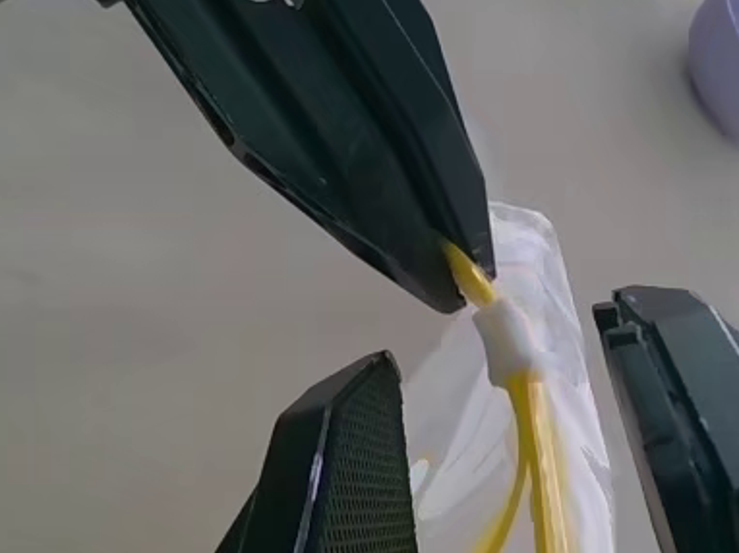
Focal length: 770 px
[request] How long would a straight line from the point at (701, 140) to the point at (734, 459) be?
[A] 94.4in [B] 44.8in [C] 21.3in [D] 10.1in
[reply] C
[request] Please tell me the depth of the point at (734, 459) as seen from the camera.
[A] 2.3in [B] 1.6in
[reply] A
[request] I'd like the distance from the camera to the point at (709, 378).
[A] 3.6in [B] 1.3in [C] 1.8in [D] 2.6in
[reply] D
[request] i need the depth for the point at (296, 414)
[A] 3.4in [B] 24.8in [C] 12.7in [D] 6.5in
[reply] A
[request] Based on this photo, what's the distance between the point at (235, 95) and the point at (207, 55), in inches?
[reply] 0.3in
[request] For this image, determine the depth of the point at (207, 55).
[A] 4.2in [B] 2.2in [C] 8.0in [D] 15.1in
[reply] A
